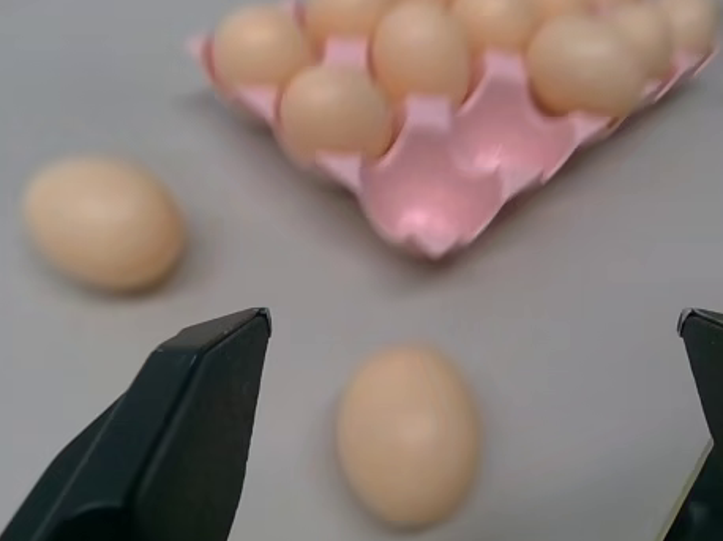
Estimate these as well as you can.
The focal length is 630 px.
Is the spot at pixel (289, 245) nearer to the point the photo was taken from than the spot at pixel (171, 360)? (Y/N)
N
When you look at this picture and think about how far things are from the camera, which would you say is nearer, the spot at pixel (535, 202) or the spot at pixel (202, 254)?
The spot at pixel (202, 254)
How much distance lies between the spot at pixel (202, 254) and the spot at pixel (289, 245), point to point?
30 millimetres
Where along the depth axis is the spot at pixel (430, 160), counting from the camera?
224 millimetres
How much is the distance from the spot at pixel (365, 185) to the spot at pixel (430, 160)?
28 millimetres
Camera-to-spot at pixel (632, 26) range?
256 millimetres
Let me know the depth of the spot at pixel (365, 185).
213 millimetres
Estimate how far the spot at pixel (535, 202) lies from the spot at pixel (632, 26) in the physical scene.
87 millimetres
